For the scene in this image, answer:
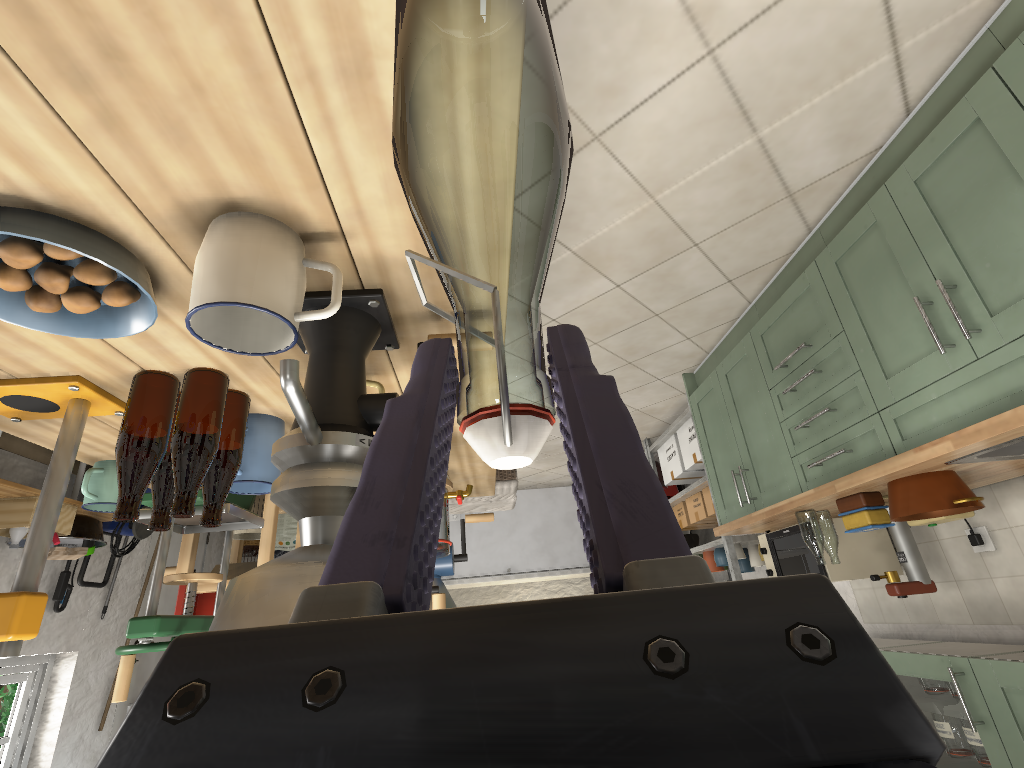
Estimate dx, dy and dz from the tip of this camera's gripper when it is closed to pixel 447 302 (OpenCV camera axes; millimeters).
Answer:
(-83, -99, 506)

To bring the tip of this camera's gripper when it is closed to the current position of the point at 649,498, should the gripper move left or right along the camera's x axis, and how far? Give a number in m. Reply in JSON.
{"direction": "right", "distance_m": 0.028}

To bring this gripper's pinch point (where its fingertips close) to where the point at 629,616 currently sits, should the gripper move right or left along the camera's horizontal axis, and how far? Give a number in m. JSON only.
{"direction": "right", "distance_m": 0.017}

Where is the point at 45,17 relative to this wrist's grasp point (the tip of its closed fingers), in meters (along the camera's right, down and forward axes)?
(-0.307, -0.234, 0.167)

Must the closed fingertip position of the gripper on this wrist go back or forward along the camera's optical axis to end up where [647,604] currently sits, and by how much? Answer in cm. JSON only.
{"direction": "back", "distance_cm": 10.9}

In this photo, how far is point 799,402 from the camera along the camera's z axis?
1881 millimetres

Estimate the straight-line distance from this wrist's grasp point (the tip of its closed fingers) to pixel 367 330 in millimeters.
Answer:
531

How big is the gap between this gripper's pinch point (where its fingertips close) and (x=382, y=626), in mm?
115

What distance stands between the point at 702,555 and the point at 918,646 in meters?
1.44

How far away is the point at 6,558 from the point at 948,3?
4541 mm

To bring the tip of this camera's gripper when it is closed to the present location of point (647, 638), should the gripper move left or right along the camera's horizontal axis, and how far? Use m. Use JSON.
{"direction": "right", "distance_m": 0.018}

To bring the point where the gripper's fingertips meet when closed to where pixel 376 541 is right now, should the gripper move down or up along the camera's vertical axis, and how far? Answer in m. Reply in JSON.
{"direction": "down", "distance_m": 0.037}

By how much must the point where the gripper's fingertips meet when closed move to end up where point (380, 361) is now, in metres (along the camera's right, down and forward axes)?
(-0.207, -0.026, 0.638)

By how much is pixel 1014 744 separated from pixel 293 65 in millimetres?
2271

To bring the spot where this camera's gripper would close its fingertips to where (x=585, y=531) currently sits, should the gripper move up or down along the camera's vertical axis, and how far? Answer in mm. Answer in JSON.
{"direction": "down", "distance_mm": 38}

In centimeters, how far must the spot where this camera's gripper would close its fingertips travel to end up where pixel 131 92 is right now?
41.9

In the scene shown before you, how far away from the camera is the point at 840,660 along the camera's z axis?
0.168 feet

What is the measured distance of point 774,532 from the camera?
2.36m

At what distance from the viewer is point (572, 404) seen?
12.0cm

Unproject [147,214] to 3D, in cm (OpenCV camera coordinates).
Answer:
(-35.8, -16.6, 49.4)
